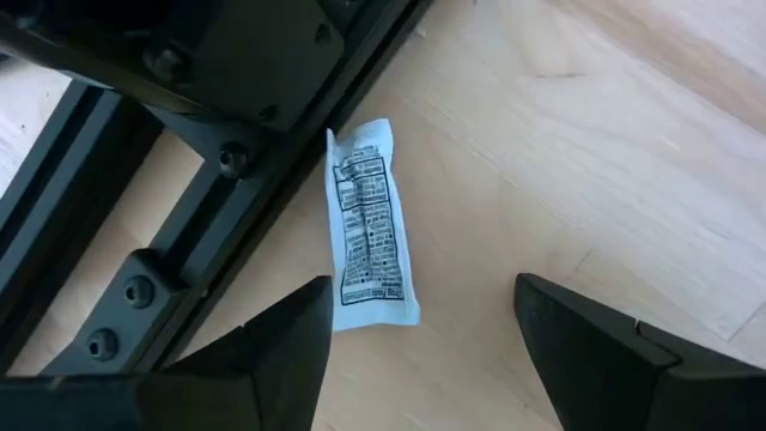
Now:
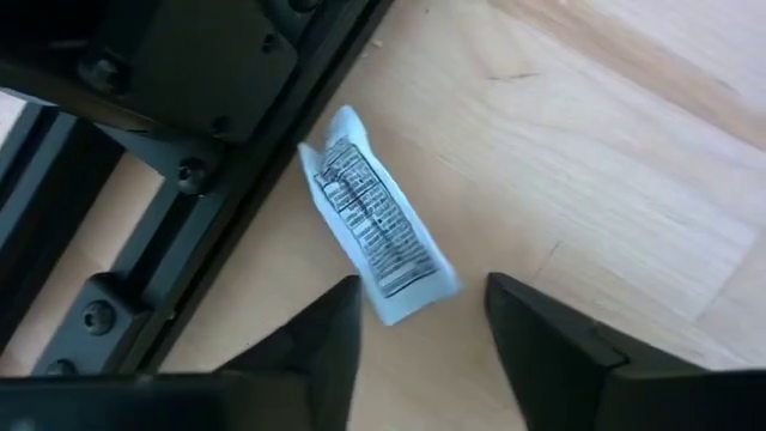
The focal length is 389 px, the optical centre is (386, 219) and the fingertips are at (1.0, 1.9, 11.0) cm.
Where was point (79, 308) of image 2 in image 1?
[121, 281]
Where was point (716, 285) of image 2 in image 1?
[755, 303]
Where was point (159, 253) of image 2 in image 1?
[200, 236]
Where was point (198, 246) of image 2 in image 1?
[235, 228]
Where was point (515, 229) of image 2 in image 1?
[549, 231]
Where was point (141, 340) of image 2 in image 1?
[177, 315]
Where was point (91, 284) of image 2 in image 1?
[132, 259]
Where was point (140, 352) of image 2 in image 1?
[175, 326]
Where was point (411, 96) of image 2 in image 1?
[450, 88]
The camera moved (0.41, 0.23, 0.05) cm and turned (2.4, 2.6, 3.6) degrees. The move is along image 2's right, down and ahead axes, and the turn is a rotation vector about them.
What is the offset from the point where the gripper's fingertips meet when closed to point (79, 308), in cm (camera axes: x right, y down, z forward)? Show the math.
Same point in image 1: (121, 281)
Lens distortion: small
With the camera's turn undone = (121, 281) rotated by (-2.4, -2.6, -3.6) degrees = (97, 318)
Disparity in x = 97 - 79 = 18 px
Pixels from centre = 97 - 386 = -289 px
Depth = (focal length · move right - pixels from centre · move ahead) / disparity = (389 · 0.41 - (-289) · 0.05) / 18 = (159.49 - (-14.45)) / 18 = 173.94 / 18 = 9.7 cm
Right of the camera = (x - centre x) · depth / focal length = (79 - 386) · 9.7 / 389 = -7.7 cm
Down from the camera = (y - centre y) · depth / focal length = (308 - 219) · 9.7 / 389 = 2.2 cm
From the fingertips = (right, down, depth) - fingertips = (-7.7, 2.2, 9.7) - (1.0, 1.9, 11.0) = (-8.7, 0.3, -1.3) cm
Between the fingers? no
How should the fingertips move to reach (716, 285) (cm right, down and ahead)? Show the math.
Same point in image 1: (755, 303)
Lens distortion: small
With the camera's turn undone = (755, 303) rotated by (-2.4, -2.6, -3.6) degrees = (731, 294)
Disparity in x = 731 - 716 = 15 px
Pixels from centre = 731 - 386 = 345 px
Depth = (focal length · move right - pixels from centre · move ahead) / disparity = (389 · 0.41 - 345 · 0.05) / 15 = (159.49 - 17.25) / 15 = 142.24 / 15 = 9.5 cm
Right of the camera ≈ 8.2 cm
Down from the camera ≈ 1.6 cm
From the fingertips = (right, down, depth) - fingertips = (8.2, 1.6, 9.5) - (1.0, 1.9, 11.0) = (7.2, -0.3, -1.5) cm
Between the fingers? no
